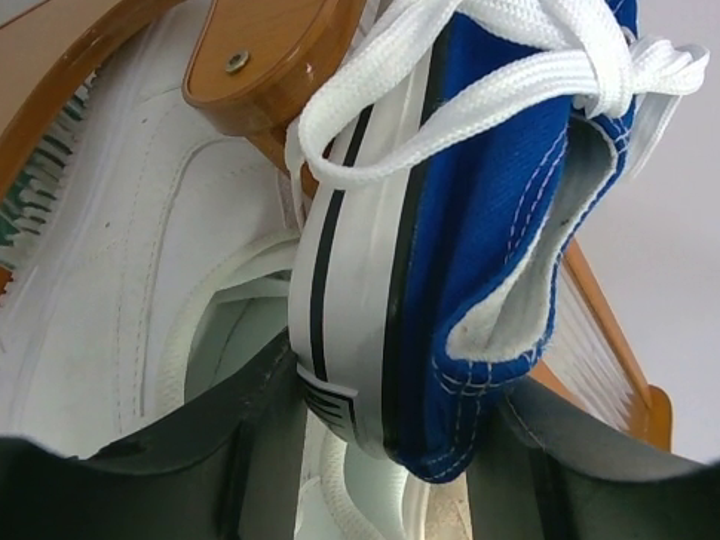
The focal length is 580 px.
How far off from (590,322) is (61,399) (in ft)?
0.988

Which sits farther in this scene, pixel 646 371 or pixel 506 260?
pixel 646 371

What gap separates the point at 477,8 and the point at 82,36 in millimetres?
157

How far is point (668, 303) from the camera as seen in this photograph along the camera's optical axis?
496mm

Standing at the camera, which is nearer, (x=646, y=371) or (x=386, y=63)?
(x=386, y=63)

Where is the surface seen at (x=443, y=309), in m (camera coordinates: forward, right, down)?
(0.103, 0.015, 0.007)

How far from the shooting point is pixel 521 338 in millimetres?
101

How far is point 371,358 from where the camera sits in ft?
0.346

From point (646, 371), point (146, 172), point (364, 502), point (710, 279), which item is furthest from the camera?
point (646, 371)

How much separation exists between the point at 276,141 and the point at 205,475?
83mm

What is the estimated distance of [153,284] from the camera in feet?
0.543

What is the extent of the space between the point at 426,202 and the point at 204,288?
88 mm

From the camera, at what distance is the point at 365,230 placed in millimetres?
105

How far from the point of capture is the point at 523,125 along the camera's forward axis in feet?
0.335

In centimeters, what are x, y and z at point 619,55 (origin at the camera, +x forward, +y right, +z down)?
(10.8, 5.0, -4.1)

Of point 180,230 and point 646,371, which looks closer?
point 180,230

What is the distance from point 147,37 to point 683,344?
52.8 cm

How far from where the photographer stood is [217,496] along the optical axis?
0.214 feet

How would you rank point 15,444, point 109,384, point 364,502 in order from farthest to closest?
point 364,502 → point 109,384 → point 15,444

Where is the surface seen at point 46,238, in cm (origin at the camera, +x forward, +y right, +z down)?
(20.3, -10.8, -1.1)

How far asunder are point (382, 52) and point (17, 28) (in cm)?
24.1

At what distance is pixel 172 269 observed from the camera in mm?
166

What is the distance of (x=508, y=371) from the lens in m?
0.100
